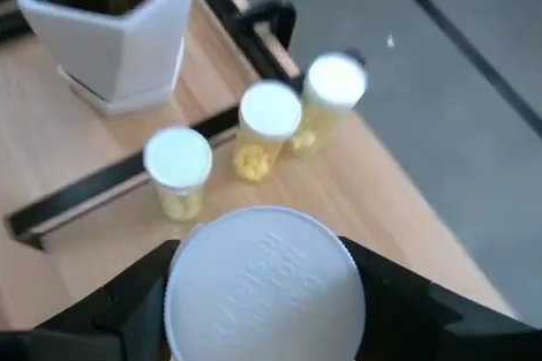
If a scanner read this picture from top to bottom, which of the white cap at pixel (266,300) or the yellowish bottle at pixel (269,103) would get scanned last? the white cap
Sweeping upward from the bottom border of the picture, would the yellowish bottle at pixel (269,103) be reached before the white cap at pixel (266,300)? no
If the camera were focused on the white cap at pixel (266,300), would switching to the yellowish bottle at pixel (269,103) mean focusing nearer? no
If the only one of the yellowish bottle at pixel (269,103) and the white cap at pixel (266,300) left unmoved is the one nearest the lens, is the yellowish bottle at pixel (269,103) left unmoved? no
